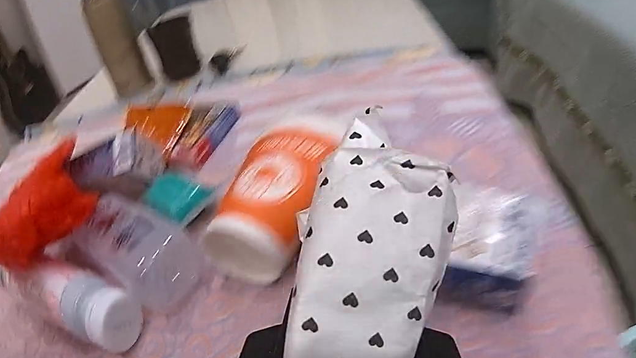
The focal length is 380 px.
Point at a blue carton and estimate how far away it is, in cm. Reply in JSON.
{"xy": [494, 254], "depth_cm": 18.5}
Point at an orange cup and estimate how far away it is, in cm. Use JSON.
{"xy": [273, 198], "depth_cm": 22.1}
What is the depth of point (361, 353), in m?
0.081
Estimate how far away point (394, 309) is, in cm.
8.5
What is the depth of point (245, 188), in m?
0.227
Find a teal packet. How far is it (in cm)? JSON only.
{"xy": [178, 192], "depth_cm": 27.2}
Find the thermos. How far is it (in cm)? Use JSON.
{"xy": [109, 40], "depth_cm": 42.9}
